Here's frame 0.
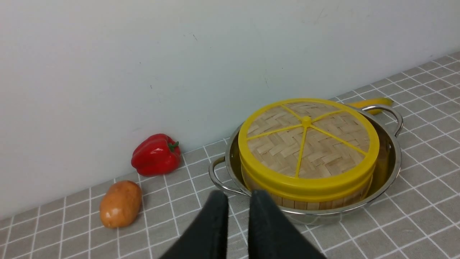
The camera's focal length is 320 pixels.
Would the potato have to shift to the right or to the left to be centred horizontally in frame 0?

Right

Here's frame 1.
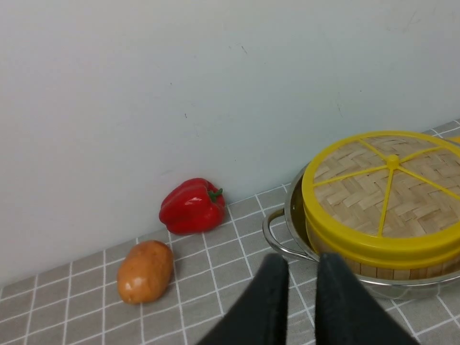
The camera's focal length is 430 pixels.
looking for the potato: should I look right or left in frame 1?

Left

